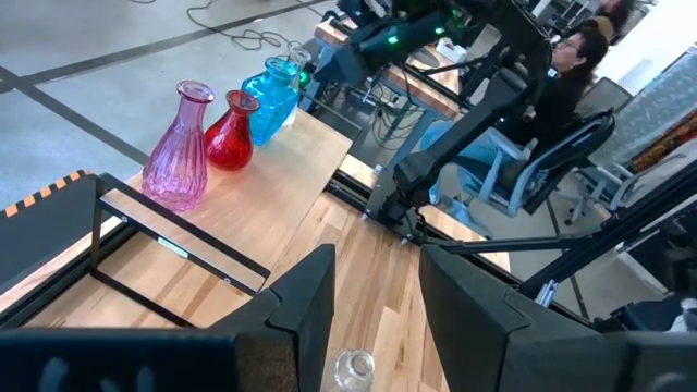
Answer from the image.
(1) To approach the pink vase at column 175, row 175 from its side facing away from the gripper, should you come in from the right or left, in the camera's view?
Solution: left
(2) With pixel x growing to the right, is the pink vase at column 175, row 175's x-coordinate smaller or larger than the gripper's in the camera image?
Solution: smaller
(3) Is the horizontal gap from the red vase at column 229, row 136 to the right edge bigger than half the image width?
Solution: yes
